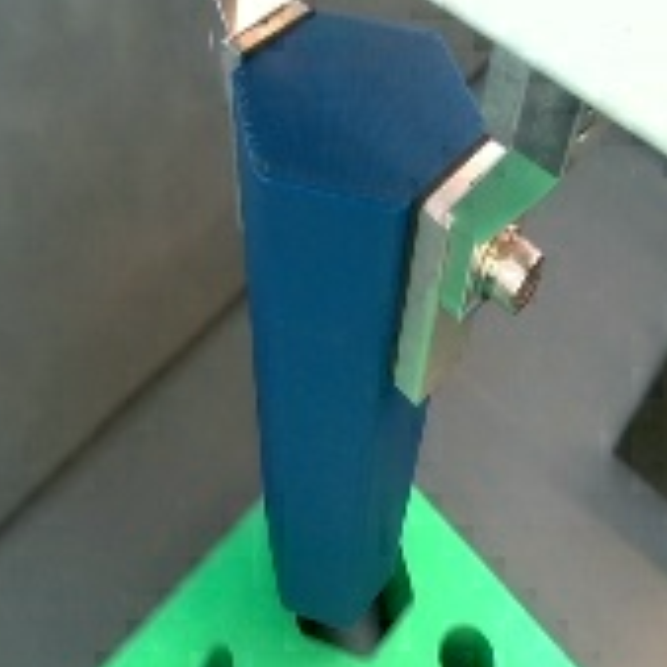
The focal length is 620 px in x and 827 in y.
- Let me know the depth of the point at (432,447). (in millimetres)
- 340 mm
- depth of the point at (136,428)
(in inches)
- 13.2 in
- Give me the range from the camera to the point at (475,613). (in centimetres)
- 24.4 cm
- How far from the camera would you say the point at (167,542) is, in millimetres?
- 303 mm
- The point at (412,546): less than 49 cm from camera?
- Yes
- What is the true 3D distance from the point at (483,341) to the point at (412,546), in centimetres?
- 15.1 cm
